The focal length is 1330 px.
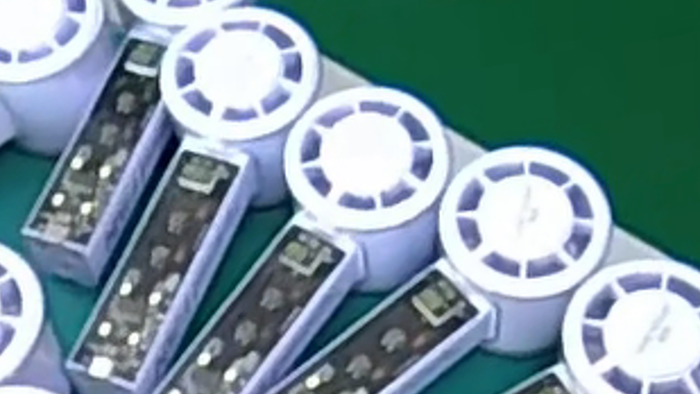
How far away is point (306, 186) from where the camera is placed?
0.46 m

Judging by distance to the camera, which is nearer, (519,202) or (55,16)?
(519,202)

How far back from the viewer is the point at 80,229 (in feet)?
1.57

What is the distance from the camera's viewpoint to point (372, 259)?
0.48 meters

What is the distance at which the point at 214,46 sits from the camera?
0.49 metres

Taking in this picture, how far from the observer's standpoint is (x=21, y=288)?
1.413ft

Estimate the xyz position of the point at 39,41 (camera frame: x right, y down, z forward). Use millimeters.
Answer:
(-114, -57, 493)

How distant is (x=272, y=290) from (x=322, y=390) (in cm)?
4.0

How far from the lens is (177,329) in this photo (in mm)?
462

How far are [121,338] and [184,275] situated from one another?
32mm

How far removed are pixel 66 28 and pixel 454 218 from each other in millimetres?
162

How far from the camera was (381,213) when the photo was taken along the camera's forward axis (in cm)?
46.0

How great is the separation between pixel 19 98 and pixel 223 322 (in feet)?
0.44

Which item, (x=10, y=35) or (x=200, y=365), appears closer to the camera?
(x=200, y=365)

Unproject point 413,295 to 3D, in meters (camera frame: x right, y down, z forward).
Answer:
(0.022, 0.034, 0.455)

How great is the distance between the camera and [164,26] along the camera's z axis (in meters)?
0.51

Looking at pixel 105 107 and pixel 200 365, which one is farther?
pixel 105 107

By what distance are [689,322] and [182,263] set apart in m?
0.17

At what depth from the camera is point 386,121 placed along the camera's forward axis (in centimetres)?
47.4

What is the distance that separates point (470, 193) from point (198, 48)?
0.12 m

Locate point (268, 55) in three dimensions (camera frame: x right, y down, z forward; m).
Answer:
(-0.030, -0.052, 0.487)
